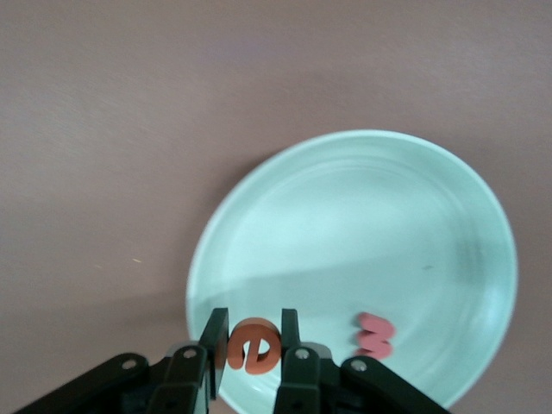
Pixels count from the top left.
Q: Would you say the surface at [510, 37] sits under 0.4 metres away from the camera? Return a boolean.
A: True
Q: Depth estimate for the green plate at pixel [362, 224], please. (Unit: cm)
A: The camera is 20.9 centimetres from the green plate at pixel [362, 224].
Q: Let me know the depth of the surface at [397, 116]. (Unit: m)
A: The camera is 0.204 metres from the surface at [397, 116].
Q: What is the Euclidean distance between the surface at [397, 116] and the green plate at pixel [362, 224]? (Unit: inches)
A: That's roughly 2.8 inches.
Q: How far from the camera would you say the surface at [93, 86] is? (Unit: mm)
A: I'd estimate 184 millimetres.
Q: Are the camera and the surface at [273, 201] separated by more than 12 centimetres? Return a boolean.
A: True
